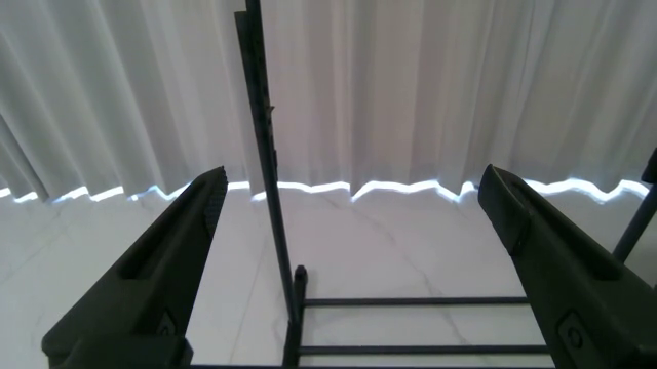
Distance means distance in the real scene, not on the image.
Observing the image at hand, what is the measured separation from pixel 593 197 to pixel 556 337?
1.52 meters

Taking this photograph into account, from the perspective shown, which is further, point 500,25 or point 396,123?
point 396,123

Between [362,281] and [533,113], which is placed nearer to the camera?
[362,281]

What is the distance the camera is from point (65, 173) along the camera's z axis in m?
1.42

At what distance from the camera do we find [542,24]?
3.405ft

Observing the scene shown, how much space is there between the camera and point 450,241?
114.0 centimetres

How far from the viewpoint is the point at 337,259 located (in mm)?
1092

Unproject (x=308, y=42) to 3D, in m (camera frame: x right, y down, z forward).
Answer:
(-0.064, -0.489, 1.121)

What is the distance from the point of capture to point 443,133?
4.218ft

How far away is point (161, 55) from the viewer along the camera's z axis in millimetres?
1184

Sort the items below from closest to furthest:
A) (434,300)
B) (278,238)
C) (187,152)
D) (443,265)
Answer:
(278,238)
(434,300)
(443,265)
(187,152)

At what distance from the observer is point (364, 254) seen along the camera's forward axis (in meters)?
1.10

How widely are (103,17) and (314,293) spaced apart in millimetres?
1117

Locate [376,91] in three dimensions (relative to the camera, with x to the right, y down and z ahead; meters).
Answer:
(0.178, -0.348, 1.214)

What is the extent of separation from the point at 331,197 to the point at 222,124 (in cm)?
51.7

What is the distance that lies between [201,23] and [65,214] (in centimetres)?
96.0

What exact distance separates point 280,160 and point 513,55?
3.030 ft

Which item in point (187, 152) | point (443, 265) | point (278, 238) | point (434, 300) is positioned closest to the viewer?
point (278, 238)

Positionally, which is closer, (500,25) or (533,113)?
(500,25)

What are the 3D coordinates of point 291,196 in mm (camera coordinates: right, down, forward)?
(-153, 40, 1403)

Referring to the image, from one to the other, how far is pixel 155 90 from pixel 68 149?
0.48 metres

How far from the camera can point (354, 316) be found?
2.954 ft

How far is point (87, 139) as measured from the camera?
133.4cm
